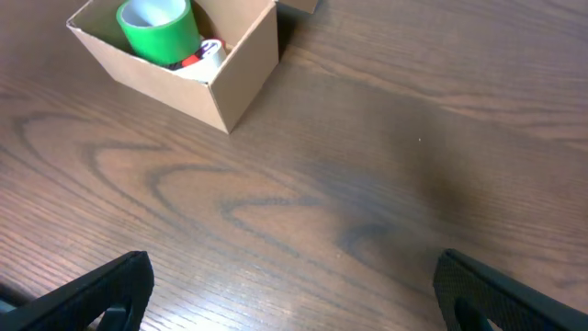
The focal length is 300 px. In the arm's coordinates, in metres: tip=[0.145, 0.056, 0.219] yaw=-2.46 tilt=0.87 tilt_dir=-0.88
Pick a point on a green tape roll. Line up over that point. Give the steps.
Green tape roll: pixel (168, 28)
Where the gripper would land: (294, 294)
Gap right in the image ≈ -0.144 m
Gap up in the image ≈ 0.276 m
Image right, in the arm's axes = (cos(yaw), sin(yaw)) = (cos(-2.46), sin(-2.46)) = (-0.777, -0.630)
Image up, in the arm's axes = (-sin(yaw), cos(yaw)) = (0.630, -0.777)
Move = gap right · image right + gap up · image up = -0.144 · (-0.777, -0.630) + 0.276 · (0.630, -0.777) = (0.286, -0.124) m
Goal = tip + move = (0.145, 0.056) + (0.286, -0.124) = (0.431, -0.068) m
Distance to move = √(0.286² + (-0.124)²) = 0.312 m
Lined up already (within 0.02 m)? 0.312 ≥ 0.02, so no
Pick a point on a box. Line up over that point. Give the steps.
Box: pixel (237, 21)
Where the gripper would land: (294, 294)
Gap right in the image ≈ -0.077 m
Gap up in the image ≈ 0.341 m
Image right, in the arm's axes = (cos(yaw), sin(yaw)) = (cos(-2.46), sin(-2.46)) = (-0.777, -0.630)
Image up, in the arm's axes = (-sin(yaw), cos(yaw)) = (0.630, -0.777)
Move = gap right · image right + gap up · image up = -0.077 · (-0.777, -0.630) + 0.341 · (0.630, -0.777) = (0.275, -0.216) m
Goal = tip + move = (0.145, 0.056) + (0.275, -0.216) = (0.420, -0.160) m
Distance to move = √(0.275² + (-0.216)²) = 0.350 m
Lined up already (within 0.02 m)? 0.350 ≥ 0.02, so no
